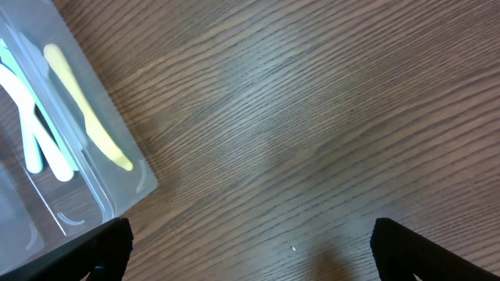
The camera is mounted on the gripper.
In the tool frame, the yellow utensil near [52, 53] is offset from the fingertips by 23.2 cm left, 4.1 cm up and 23.9 cm forward.
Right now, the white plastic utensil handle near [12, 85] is 37.1 cm from the gripper tips.
